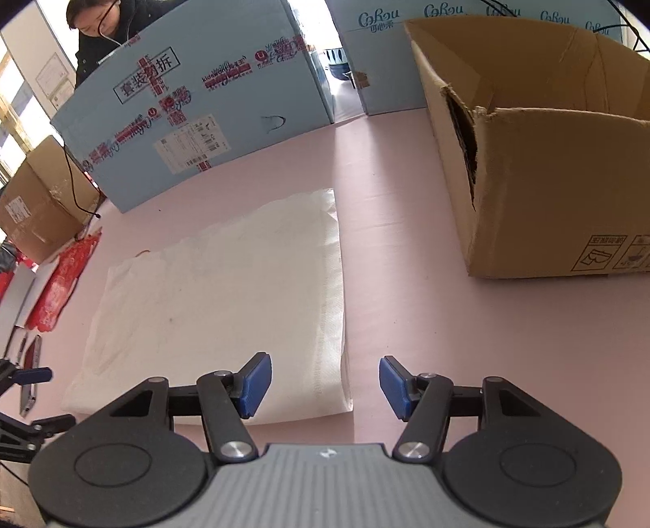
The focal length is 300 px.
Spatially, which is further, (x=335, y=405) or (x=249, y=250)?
(x=249, y=250)

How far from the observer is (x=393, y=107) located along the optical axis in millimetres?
382

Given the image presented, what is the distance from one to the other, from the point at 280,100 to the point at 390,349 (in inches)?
14.89

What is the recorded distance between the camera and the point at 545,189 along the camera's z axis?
111 mm

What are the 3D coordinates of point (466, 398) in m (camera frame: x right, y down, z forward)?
(0.044, 0.034, 0.083)

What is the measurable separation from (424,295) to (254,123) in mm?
370

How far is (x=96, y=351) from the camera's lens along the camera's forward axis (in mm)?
299

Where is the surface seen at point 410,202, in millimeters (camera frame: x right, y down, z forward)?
(79, -81, 270)

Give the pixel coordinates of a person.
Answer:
(109, 29)

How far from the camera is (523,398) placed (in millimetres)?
71

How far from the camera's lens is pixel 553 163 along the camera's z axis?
9.6 centimetres

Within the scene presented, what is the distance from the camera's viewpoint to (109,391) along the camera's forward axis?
25.4 centimetres

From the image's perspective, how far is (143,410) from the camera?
70 millimetres

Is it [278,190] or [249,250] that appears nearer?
[249,250]

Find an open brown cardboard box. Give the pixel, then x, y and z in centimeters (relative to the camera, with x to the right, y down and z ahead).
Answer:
(536,162), at (9.0, -5.4, 9.9)

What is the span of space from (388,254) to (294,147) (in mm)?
260

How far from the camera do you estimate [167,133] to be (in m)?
0.404

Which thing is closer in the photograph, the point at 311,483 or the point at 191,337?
the point at 311,483

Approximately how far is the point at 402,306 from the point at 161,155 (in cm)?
47.4
